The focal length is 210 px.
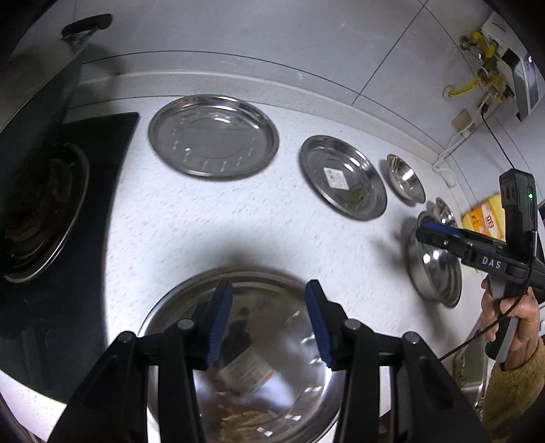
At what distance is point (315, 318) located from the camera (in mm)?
94

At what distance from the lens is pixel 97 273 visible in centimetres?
16.4

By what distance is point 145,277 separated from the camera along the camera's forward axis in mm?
187

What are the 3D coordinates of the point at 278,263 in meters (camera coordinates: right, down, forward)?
(0.010, 0.040, 0.243)

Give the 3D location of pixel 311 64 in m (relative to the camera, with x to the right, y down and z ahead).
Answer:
(0.078, -0.309, 0.297)

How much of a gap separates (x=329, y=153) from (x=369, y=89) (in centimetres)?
21.0

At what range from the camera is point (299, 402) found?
153 mm

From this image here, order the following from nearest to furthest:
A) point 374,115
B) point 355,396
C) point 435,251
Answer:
point 355,396 → point 435,251 → point 374,115

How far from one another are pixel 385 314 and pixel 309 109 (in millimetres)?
413

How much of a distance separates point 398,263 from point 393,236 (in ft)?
0.17

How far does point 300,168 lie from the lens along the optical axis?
12.83 inches

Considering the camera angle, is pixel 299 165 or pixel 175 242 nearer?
pixel 175 242

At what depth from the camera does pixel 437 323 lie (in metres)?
0.29

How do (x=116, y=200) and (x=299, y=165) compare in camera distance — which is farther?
(x=299, y=165)

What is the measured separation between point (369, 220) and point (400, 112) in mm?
360

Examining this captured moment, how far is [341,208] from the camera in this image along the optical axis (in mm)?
300

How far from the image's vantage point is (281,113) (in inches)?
14.88
